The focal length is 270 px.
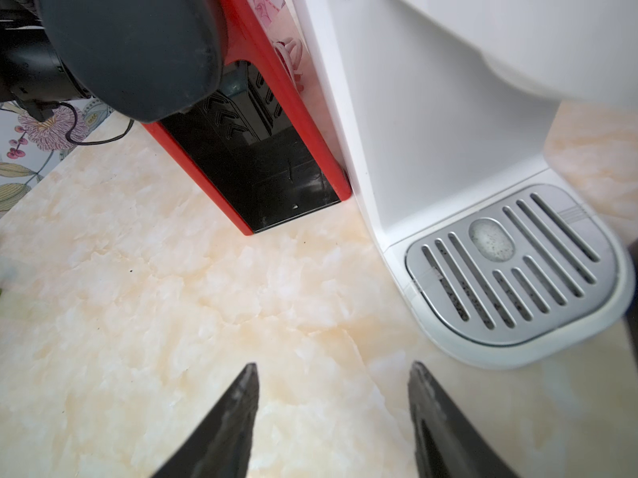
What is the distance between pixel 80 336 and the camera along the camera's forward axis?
279mm

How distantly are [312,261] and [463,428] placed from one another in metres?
0.163

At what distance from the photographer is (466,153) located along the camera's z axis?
0.142 meters

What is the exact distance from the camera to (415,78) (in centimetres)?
10.2

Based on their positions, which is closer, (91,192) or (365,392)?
(365,392)

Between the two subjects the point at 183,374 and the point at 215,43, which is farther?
the point at 183,374

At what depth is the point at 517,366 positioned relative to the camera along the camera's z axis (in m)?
0.146

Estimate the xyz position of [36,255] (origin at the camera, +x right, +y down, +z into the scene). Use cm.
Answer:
(-37.1, 2.0, 37.3)

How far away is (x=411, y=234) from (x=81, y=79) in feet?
0.588

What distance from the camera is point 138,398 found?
8.88 inches

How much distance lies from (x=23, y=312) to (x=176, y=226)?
0.207 metres

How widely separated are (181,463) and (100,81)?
0.132 metres

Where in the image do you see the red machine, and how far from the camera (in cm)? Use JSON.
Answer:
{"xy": [257, 178], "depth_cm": 25.8}

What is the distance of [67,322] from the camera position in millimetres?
294

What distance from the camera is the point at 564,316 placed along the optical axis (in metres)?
0.129

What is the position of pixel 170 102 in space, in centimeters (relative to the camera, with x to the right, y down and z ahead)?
(-6.5, -5.6, 11.9)

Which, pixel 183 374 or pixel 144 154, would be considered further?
pixel 144 154

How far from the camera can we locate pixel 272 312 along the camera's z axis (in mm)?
214
